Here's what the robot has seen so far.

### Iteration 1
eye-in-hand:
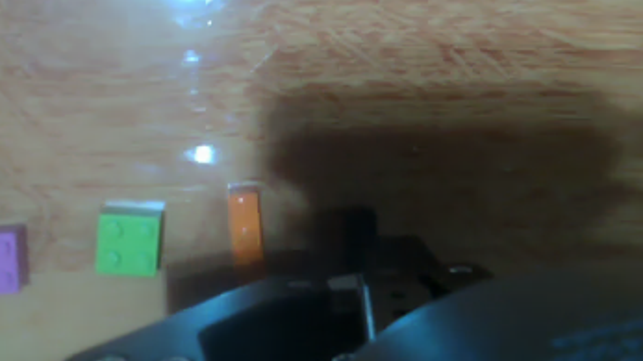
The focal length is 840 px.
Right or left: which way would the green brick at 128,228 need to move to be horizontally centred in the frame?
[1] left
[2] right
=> 2

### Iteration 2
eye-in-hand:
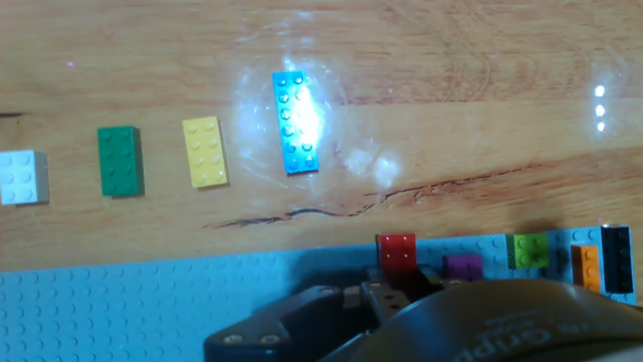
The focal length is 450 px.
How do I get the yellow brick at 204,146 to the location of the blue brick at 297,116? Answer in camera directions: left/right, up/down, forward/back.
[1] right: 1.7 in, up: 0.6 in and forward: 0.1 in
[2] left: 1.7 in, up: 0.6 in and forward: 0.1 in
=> 1
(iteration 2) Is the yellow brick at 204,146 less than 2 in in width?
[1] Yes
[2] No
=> 1
